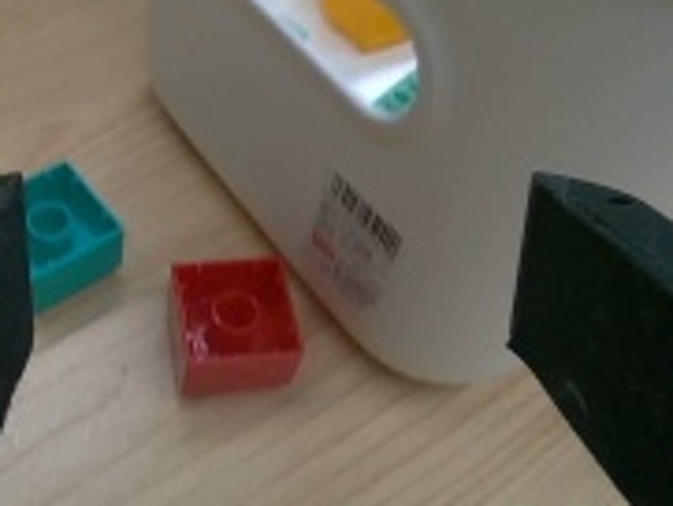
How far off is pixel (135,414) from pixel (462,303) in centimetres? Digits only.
9.2
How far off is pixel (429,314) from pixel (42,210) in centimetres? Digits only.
11.1
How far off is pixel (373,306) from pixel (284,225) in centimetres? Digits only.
3.8
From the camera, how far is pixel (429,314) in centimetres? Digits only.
20.6
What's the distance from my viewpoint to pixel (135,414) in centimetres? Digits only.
21.9
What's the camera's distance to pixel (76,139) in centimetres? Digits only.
26.7
